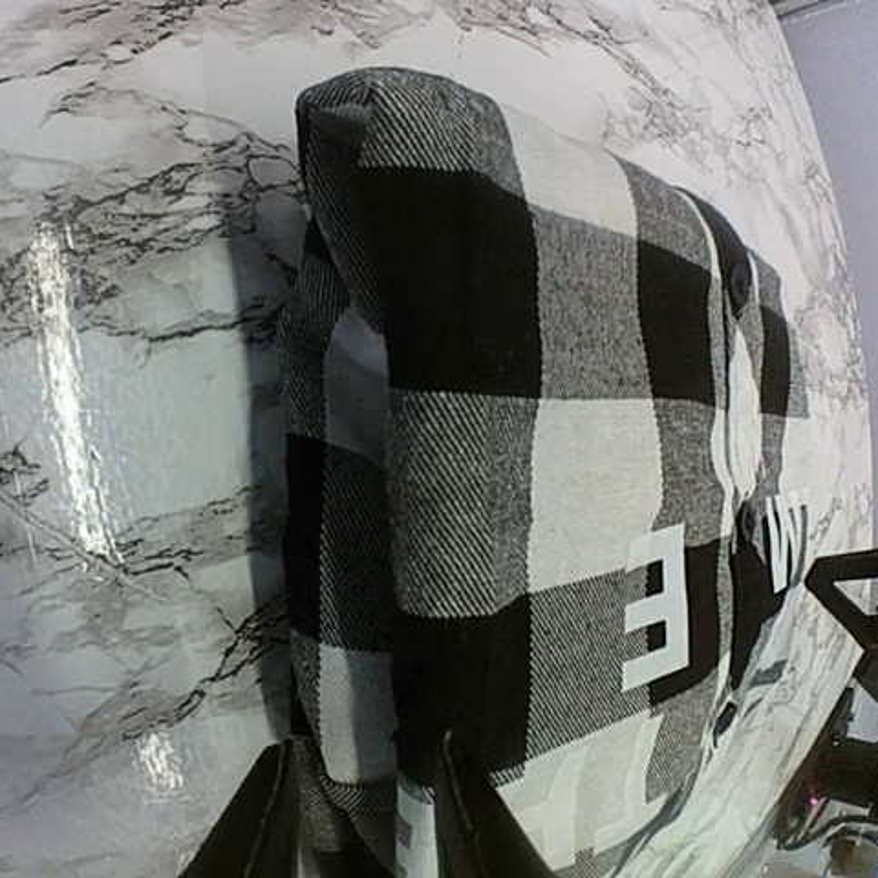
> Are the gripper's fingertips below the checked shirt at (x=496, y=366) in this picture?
yes
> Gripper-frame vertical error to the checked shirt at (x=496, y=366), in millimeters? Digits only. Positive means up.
59
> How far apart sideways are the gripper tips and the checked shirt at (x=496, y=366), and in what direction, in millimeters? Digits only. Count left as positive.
-21
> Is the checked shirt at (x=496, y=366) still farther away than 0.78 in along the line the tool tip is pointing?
yes
